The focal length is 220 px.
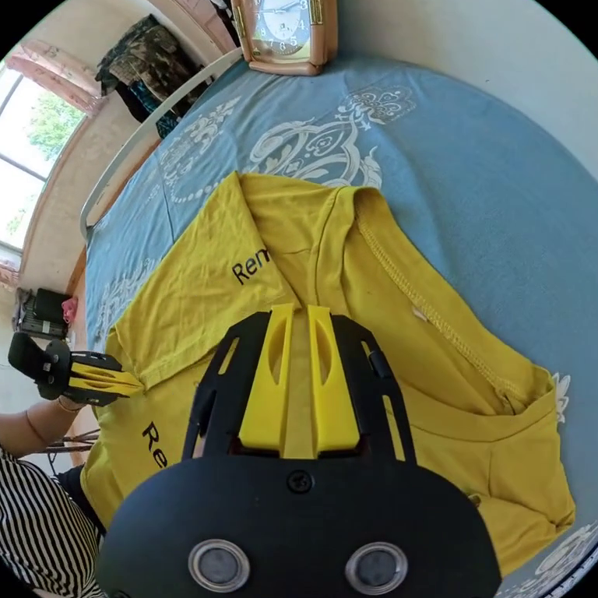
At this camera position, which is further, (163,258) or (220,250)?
(163,258)

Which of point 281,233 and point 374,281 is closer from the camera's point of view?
point 374,281

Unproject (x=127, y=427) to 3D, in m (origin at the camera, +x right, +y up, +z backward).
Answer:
(-0.293, -0.211, -0.259)

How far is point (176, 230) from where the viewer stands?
341mm

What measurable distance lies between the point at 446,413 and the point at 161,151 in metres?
0.867

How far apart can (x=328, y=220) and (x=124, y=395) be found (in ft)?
1.196

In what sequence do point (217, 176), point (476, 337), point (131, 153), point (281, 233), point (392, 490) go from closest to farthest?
point (392, 490) < point (476, 337) < point (281, 233) < point (217, 176) < point (131, 153)

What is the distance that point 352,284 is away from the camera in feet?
0.636

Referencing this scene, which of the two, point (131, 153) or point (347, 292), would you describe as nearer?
point (347, 292)

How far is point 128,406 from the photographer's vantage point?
0.268 m

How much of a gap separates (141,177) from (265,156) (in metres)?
0.526

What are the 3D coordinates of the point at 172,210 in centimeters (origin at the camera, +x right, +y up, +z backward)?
(-24.6, 17.6, -36.9)

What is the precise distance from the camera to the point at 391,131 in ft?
0.719

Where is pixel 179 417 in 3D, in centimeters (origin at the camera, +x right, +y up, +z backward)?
(-15.3, -14.8, -22.7)

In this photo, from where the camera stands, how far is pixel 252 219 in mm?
252

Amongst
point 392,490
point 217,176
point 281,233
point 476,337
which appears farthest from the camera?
point 217,176

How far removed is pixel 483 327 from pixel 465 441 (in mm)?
95

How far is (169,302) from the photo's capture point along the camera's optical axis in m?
0.281

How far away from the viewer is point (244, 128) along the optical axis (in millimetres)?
349

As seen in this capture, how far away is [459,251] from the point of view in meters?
0.162

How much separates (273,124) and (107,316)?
1.769 feet

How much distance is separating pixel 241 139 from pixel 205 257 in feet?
0.817

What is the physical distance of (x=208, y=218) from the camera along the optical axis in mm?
288
